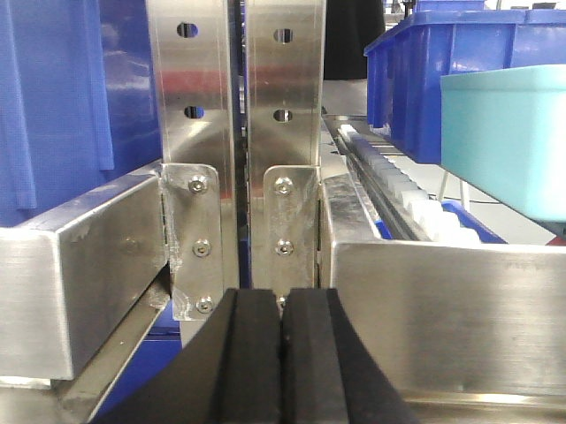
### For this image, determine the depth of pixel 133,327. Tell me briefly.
Close to 0.272 m.

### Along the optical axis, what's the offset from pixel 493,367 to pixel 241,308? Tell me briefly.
Around -0.085 m, I think.

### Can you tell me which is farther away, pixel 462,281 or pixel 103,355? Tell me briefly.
Pixel 103,355, I'd say.

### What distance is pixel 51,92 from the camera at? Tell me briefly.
0.268 m from the camera.

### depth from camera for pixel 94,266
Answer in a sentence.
It's roughly 0.216 m from the lens.

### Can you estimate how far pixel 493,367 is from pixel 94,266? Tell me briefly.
Approximately 0.187 m.

